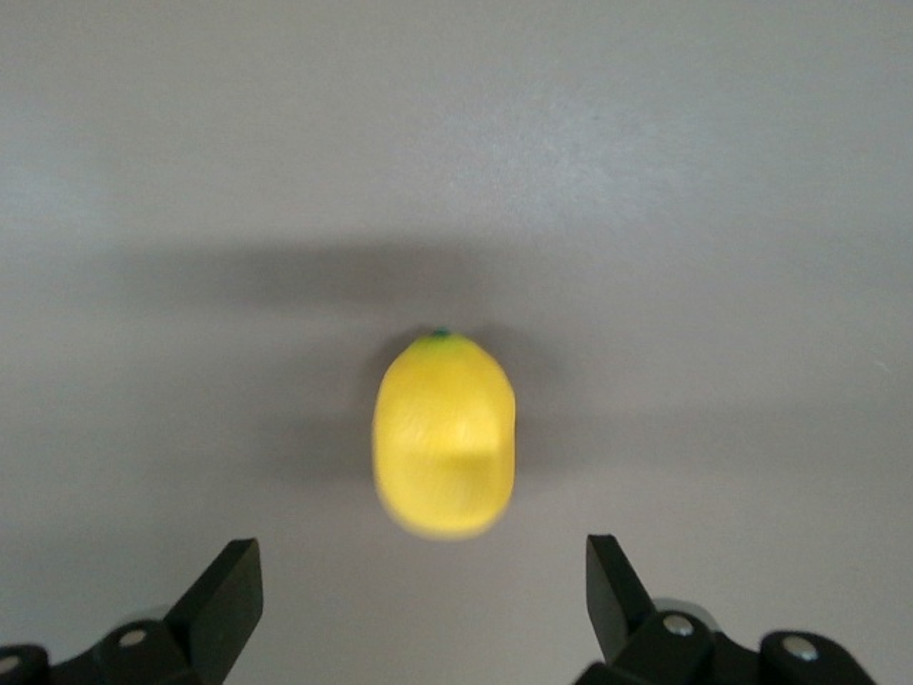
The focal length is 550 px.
I want to touch the lemon. How should I move, in my own frame? Answer: Right 0.6 cm, up 2.9 cm, forward 5.1 cm
